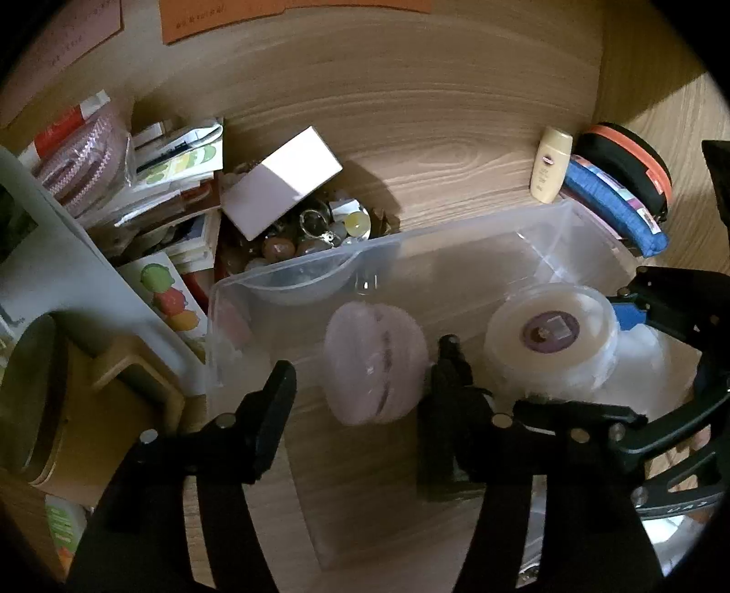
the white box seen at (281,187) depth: 14.9 cm
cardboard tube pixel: cardboard tube not visible
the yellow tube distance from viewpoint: 26.2 cm
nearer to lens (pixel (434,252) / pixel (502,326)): pixel (502,326)
